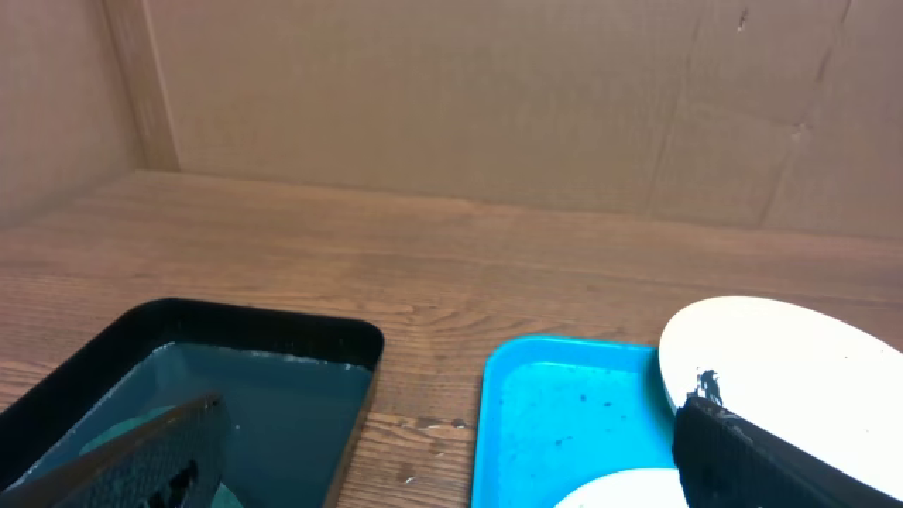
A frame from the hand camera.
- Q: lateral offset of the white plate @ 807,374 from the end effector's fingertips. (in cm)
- Taken left-right from the claw, the white plate @ 807,374 is located 25.9 cm to the right.
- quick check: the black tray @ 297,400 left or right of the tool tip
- With respect to the fingers, the black tray @ 297,400 is located on the left.
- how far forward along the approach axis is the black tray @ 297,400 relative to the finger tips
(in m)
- To be level with the black tray @ 297,400, the gripper must still advance 0.159 m.
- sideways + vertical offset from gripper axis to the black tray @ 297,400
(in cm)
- In the gripper's own frame, pointing the fingers straight at the black tray @ 297,400 calls for a shift of 10.4 cm to the left and 14.8 cm down.
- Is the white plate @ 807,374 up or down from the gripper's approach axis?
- In the end effector's frame, pointing straight at the white plate @ 807,374 requires the gripper to move down.
